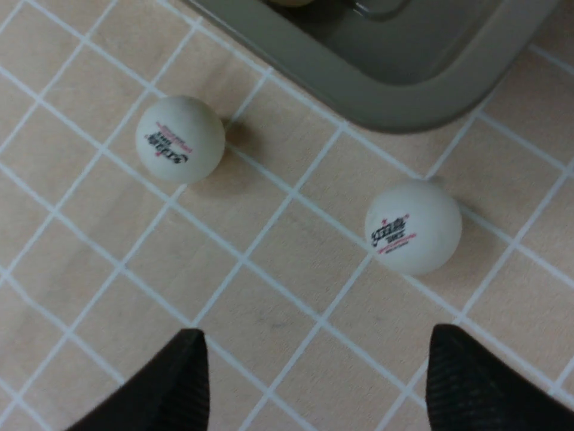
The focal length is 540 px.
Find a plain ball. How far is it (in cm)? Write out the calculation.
Position in the image: (412, 216)
Edges: (374, 250), (457, 204)
Span in pixels = sqrt((457 - 374)^2 + (250 - 204)^2) = 95 px
Real span: about 3.8 cm
Distance = focal length * real span / span in pixels = 540 * 3.8 / 95 = 21.6 cm
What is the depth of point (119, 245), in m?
0.272
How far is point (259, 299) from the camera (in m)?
0.257
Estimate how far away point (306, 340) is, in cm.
25.1
